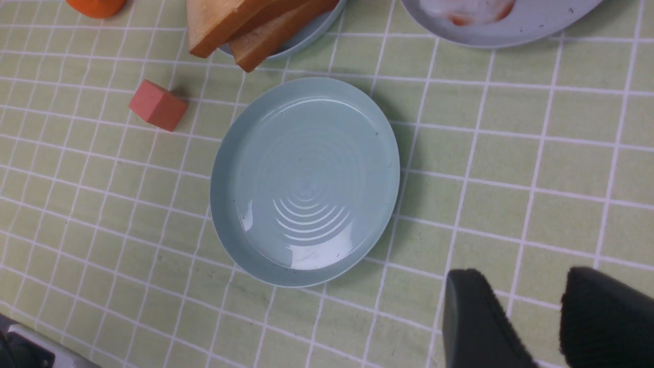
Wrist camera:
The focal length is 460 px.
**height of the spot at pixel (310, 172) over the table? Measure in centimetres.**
0.0 cm

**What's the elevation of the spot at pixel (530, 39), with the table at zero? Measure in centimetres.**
1.5 cm

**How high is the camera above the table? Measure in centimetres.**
36.3 cm

